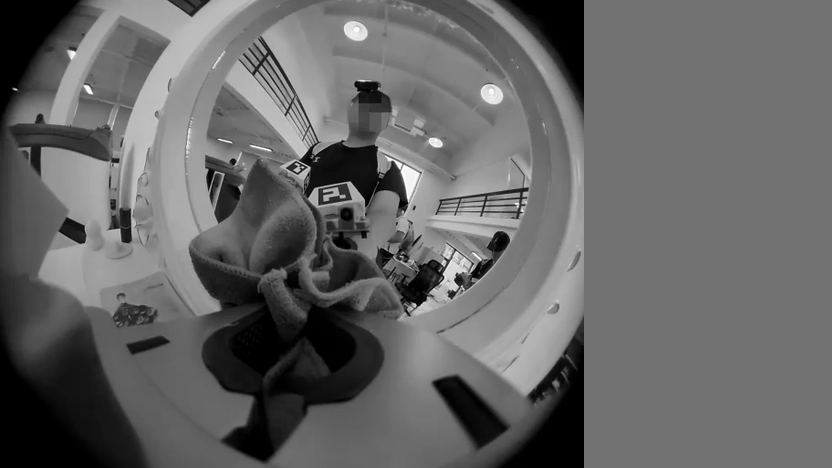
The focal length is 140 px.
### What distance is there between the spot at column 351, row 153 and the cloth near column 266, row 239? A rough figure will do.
54 cm

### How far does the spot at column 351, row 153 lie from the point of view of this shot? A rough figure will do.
48 cm

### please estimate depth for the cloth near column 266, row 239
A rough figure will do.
10 cm

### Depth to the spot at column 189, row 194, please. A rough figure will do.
14 cm

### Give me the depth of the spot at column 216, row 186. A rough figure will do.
70 cm

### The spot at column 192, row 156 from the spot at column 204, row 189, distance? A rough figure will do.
5 cm

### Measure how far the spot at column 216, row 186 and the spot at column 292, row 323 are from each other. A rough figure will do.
83 cm

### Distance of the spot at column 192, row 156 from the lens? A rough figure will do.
15 cm

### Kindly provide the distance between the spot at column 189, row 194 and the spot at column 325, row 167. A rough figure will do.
49 cm

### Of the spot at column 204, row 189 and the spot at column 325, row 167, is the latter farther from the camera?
yes

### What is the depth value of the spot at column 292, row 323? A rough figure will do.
8 cm

